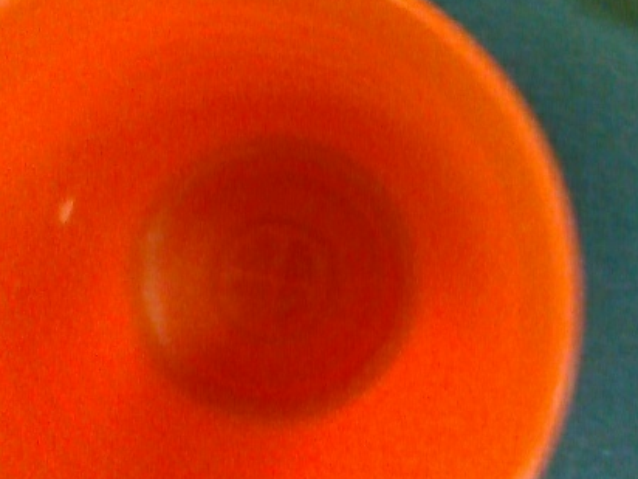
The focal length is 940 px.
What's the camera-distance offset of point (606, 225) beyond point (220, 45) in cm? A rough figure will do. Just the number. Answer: 6
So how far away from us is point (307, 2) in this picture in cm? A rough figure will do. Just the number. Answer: 11
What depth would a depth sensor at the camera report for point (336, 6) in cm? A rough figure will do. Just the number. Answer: 10
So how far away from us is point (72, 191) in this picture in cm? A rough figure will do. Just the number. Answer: 14
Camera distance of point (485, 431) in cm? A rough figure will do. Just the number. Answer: 12
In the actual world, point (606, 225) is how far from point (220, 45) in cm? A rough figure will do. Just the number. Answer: 9
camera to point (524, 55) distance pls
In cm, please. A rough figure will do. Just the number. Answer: 18
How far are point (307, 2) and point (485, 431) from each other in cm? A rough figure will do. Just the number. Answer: 6
